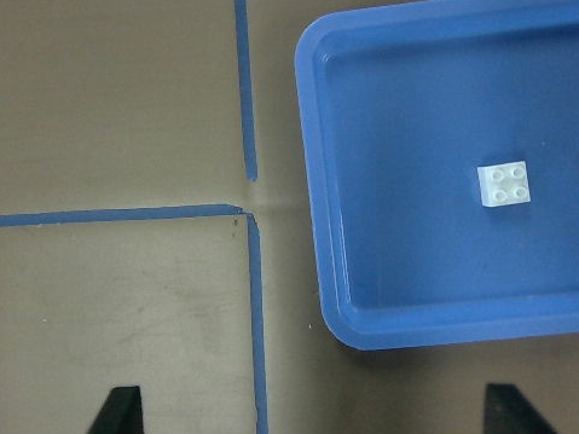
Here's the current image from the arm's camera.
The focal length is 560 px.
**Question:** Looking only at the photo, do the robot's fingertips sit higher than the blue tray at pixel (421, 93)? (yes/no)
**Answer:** No.

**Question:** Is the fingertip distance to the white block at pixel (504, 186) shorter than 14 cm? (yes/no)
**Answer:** No.

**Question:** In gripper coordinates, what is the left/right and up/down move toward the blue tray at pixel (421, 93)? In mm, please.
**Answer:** Right: 109 mm, up: 102 mm.

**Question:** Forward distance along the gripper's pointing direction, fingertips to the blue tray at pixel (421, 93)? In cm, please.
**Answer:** Approximately 32.1 cm.

